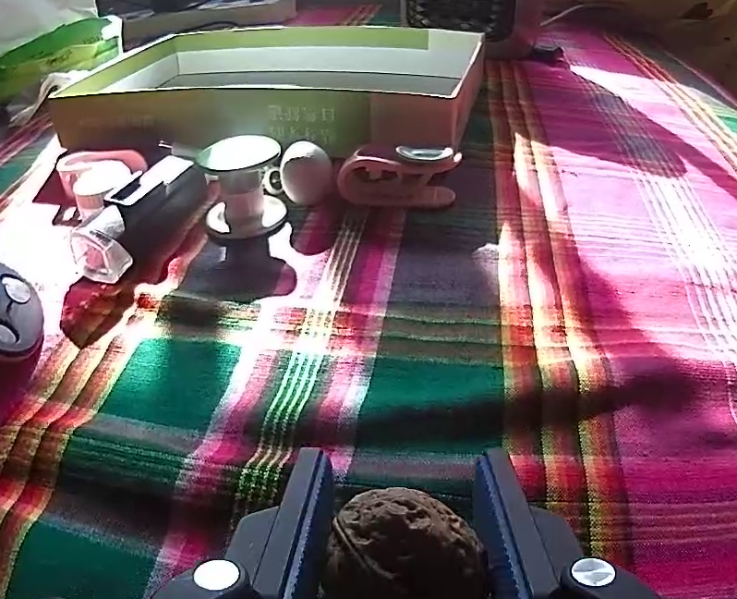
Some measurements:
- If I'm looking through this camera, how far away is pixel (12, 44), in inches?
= 16.1
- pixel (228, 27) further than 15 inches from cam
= yep
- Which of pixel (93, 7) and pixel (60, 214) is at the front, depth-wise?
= pixel (60, 214)
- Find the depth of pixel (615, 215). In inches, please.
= 8.8
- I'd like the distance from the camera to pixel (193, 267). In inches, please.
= 8.0
